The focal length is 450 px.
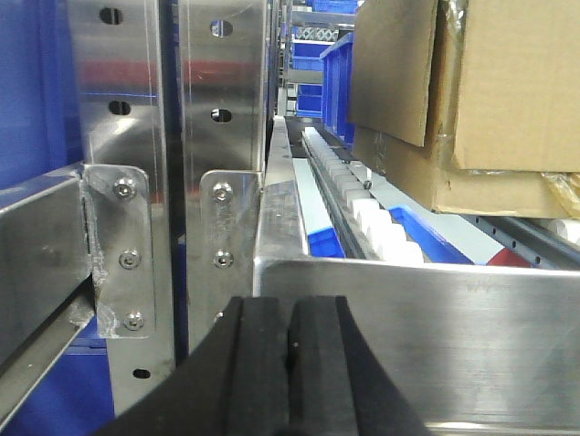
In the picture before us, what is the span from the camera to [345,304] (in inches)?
4.15

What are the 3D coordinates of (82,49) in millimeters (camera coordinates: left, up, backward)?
(117, 95, -252)

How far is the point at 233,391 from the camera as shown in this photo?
0.253 feet

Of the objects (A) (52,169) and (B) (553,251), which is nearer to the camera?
(A) (52,169)

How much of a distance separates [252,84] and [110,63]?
0.080 meters

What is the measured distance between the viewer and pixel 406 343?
176mm

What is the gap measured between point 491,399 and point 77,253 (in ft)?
0.781

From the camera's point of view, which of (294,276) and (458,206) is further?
(458,206)

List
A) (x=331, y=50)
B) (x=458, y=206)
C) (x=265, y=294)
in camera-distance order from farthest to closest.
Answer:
(x=331, y=50), (x=458, y=206), (x=265, y=294)

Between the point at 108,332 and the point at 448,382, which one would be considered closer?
the point at 448,382

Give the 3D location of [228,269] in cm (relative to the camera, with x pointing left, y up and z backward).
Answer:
(4.2, -3.5, -31.3)

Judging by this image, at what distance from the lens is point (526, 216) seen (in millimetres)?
363

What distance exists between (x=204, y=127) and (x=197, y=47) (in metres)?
0.046

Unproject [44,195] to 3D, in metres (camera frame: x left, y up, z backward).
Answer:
(0.132, 0.012, -0.244)

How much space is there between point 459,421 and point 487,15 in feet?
0.843

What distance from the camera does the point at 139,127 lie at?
264mm

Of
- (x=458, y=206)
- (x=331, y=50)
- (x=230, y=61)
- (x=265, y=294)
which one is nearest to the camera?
(x=265, y=294)

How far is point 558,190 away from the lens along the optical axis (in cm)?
35.6

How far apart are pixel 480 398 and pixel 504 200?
212 millimetres

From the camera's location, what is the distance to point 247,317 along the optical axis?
0.099 meters

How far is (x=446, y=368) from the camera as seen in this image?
18.0 centimetres

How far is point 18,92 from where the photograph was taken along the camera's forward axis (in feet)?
0.843

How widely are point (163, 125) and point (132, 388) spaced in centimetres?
20.2
